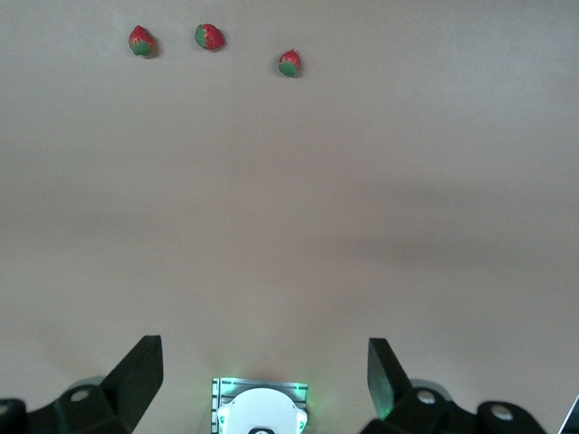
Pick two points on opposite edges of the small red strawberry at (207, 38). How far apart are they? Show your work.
True size ≈ 3.2 cm
Edges: (200, 46), (217, 29)
Size in pixels = √((217 − 200)² + (46 − 29)²) = 24 px
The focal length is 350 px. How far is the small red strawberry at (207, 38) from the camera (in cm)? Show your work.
Depth = focal length × true size / size in pixels = 350 × 3.2 / 24 = 46.7 cm
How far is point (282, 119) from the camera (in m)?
0.539
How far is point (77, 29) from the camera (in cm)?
49.4
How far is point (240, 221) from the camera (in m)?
0.596
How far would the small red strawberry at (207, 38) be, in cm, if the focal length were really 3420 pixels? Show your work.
Depth = focal length × true size / size in pixels = 3420 × 3.2 / 24 = 456.0 cm
